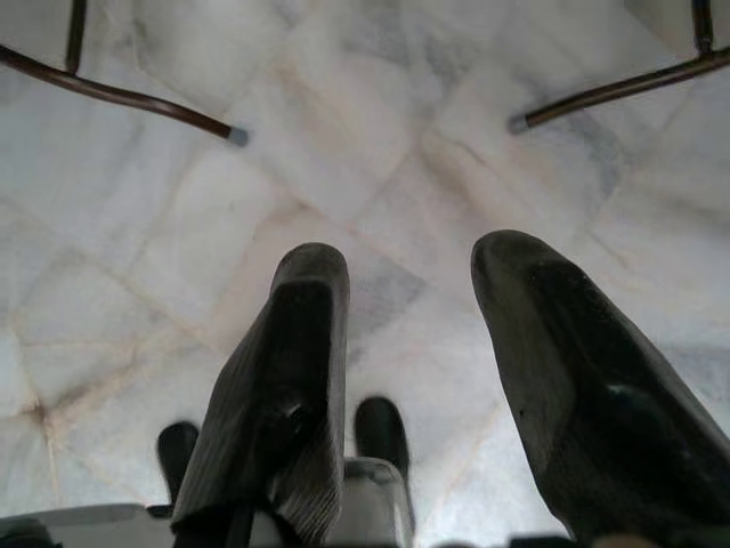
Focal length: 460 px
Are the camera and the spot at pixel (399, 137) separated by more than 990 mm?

no

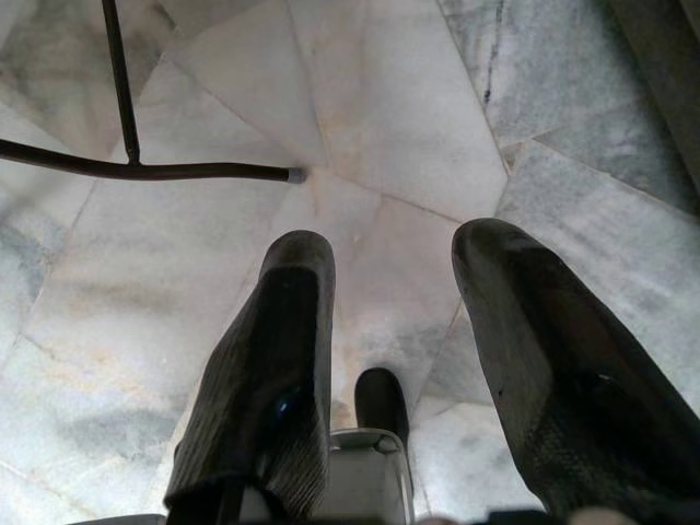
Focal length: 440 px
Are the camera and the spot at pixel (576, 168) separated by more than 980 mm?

no

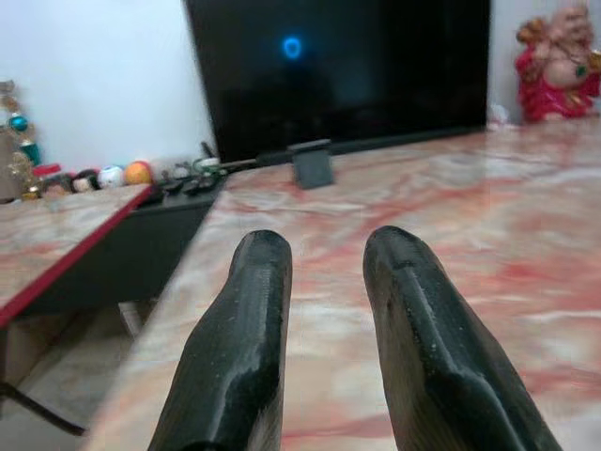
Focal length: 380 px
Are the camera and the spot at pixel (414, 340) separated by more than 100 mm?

no

